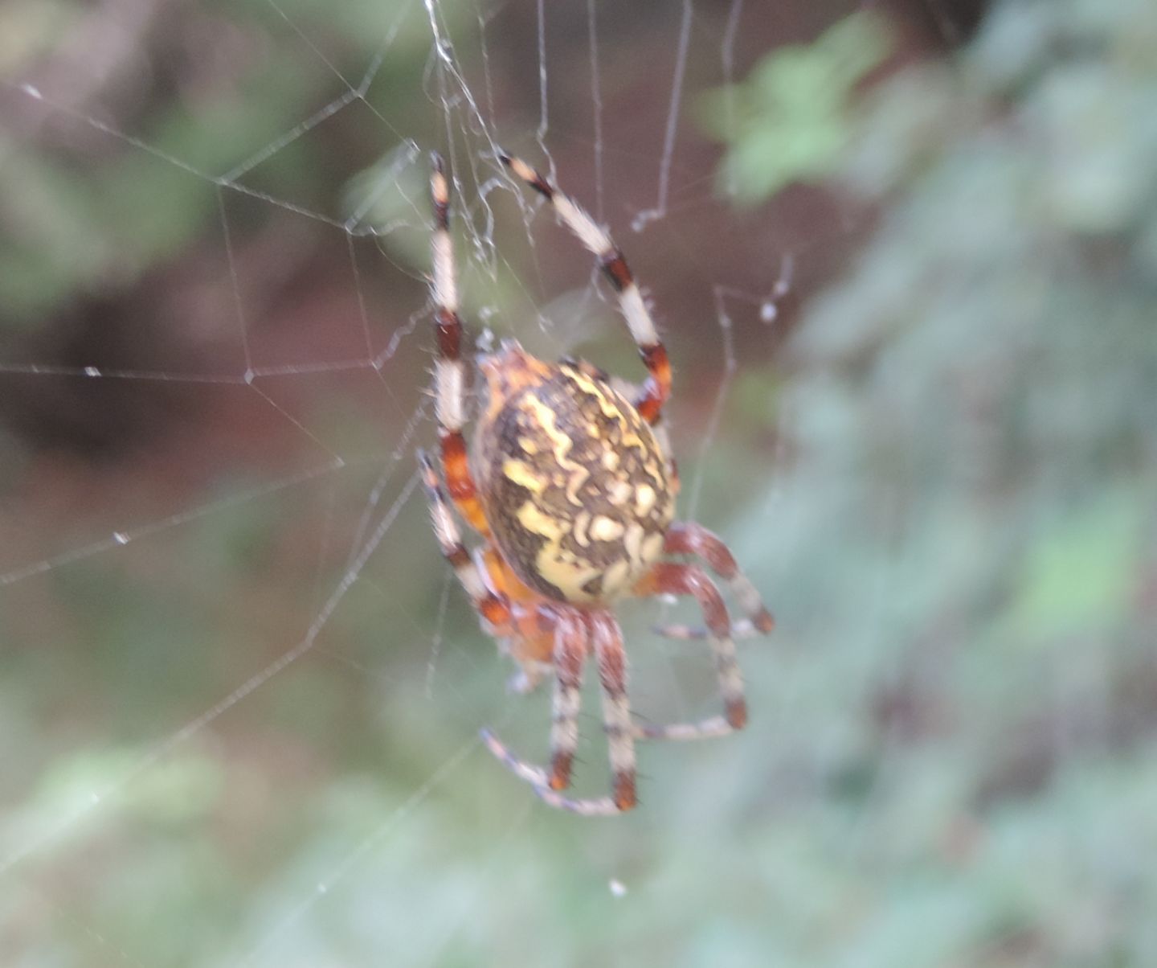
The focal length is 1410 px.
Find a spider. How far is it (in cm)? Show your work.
Location: (570, 515)
Edges: (501, 154), (631, 807)
Span in pixels = √((631 − 501)² + (807 − 154)²) = 666 px
Physical span ≈ 3.5 cm
Distance from the camera = focal length × physical span ÷ span in pixels = 1410 × 3.5 ÷ 666 = 7.4 cm
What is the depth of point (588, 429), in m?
0.071
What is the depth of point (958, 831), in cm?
8.2
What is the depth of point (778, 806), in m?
0.092
